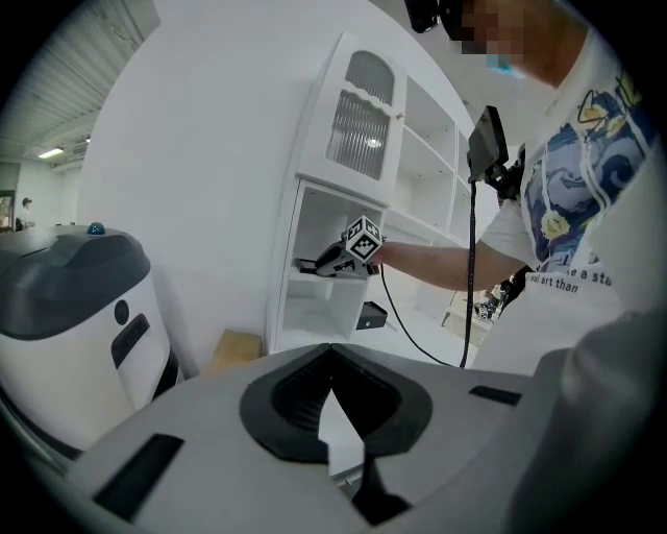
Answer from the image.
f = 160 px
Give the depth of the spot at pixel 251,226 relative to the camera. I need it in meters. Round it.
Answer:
0.55 m
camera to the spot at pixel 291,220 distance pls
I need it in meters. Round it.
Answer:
0.37 m
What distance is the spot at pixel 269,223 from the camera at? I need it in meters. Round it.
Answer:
0.56 m
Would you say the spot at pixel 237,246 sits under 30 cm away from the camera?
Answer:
no
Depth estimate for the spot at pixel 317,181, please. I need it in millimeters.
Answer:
361 mm
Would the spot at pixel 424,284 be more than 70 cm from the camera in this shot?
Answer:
yes
